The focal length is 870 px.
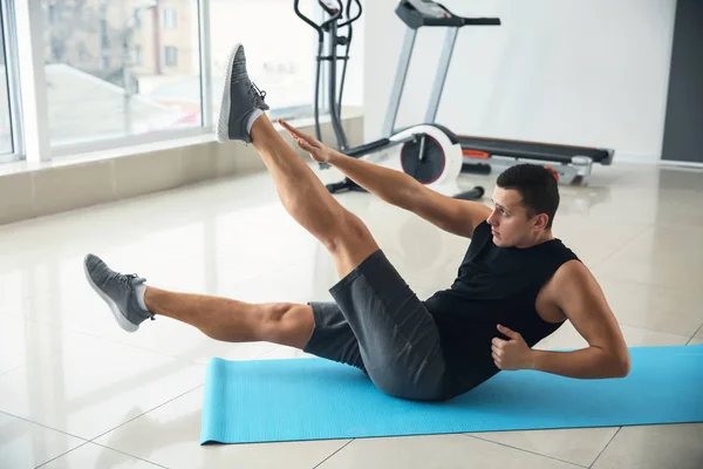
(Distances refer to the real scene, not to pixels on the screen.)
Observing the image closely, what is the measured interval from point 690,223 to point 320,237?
3.35 metres

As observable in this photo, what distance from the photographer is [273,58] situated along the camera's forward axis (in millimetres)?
7965

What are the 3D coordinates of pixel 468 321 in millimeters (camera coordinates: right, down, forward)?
(315, 235, 2342)

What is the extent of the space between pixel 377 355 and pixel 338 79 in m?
6.00

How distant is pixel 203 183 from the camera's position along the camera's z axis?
20.3 feet

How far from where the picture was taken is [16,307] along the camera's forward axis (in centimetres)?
336

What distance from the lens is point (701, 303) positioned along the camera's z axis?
3539 mm

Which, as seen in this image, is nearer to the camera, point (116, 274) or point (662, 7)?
point (116, 274)

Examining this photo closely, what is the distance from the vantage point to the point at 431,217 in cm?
251

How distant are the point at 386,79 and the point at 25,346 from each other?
558 cm

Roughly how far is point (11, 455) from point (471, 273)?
50.5 inches

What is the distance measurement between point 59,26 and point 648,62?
175 inches

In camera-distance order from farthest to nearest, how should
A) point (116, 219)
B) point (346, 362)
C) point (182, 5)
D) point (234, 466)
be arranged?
point (182, 5)
point (116, 219)
point (346, 362)
point (234, 466)

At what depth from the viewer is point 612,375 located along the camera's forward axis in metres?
2.20

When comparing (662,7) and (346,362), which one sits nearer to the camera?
(346,362)

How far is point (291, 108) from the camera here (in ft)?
25.9

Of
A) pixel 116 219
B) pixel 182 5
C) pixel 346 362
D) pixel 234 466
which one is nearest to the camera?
pixel 234 466

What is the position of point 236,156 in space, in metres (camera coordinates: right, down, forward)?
(-0.87, -0.59, 6.57)

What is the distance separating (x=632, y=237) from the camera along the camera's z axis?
468 centimetres

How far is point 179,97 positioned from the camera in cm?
684

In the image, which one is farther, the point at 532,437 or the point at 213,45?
the point at 213,45

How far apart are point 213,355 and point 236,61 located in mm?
981

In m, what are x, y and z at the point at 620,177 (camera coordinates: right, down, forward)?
(2.00, -0.42, 6.47)
